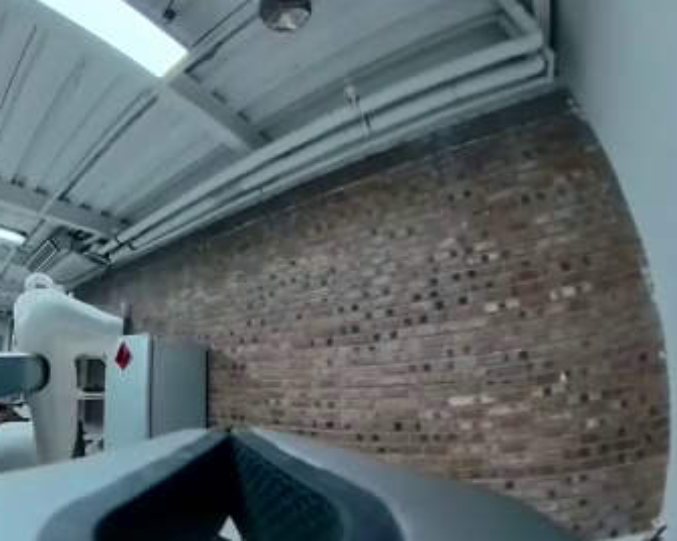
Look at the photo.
**Question:** Tell me the distance between the camera and point (x=116, y=67).
**Answer:** 1.0 metres

**Question:** What's the z-distance of point (x=235, y=33) from the camera?
**Answer:** 1.2 metres

**Question:** Camera-wise, point (x=55, y=263) or point (x=302, y=348), which is closer?
**Answer:** point (x=302, y=348)

**Question:** Point (x=152, y=81) is how far from point (x=235, y=33)?
**Answer:** 0.5 metres

**Question:** How much distance separates the camera from point (x=152, y=81)?
**Answer:** 1.2 metres

**Question:** the depth at point (x=229, y=251)?
**Answer:** 2.1 metres

